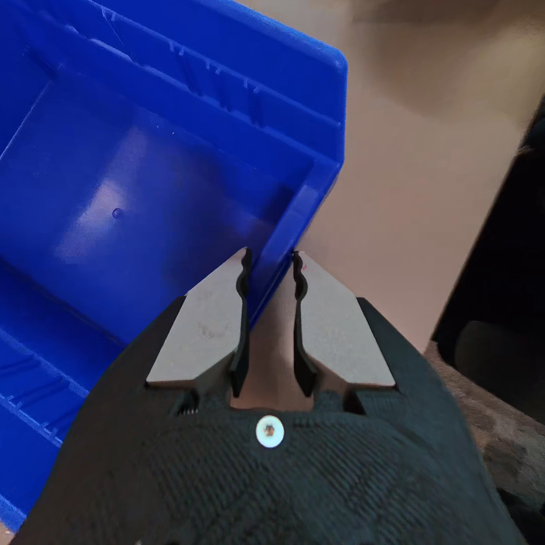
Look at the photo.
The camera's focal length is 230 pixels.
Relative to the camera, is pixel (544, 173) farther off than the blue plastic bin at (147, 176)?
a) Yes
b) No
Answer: a) Yes
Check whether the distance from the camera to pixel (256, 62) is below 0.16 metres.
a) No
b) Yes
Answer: b) Yes
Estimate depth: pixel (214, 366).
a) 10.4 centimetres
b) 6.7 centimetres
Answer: b) 6.7 centimetres
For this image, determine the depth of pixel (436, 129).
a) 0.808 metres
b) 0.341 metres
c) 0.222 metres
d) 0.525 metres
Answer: c) 0.222 metres
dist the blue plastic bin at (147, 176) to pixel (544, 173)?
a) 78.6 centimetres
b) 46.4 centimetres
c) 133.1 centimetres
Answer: b) 46.4 centimetres
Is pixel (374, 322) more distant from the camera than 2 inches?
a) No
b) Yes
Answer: b) Yes
